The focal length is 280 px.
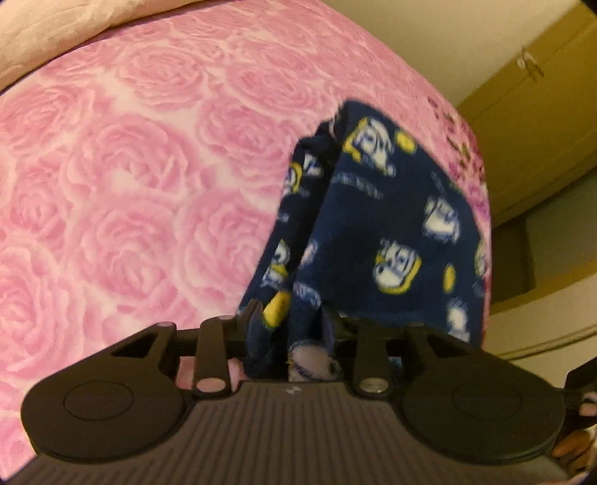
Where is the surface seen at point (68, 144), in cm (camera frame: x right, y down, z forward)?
(-21.6, -9.0, 18.8)

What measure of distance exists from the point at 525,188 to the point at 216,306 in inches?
66.22

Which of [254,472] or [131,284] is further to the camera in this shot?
[131,284]

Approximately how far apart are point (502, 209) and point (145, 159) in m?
1.804

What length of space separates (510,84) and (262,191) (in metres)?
1.698

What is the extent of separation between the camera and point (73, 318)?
0.490 ft

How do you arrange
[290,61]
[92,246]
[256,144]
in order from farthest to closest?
[290,61]
[256,144]
[92,246]

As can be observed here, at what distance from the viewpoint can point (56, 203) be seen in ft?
0.554

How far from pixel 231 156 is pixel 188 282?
133 mm

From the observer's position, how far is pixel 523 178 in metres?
1.139

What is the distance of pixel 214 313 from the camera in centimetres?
20.1

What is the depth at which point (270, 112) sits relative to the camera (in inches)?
12.45

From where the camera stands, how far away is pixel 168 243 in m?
0.207

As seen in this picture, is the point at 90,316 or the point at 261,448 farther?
the point at 90,316

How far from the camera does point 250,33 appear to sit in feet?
1.283

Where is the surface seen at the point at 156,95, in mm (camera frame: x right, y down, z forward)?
(-155, -161, 253)

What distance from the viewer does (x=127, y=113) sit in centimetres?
22.9
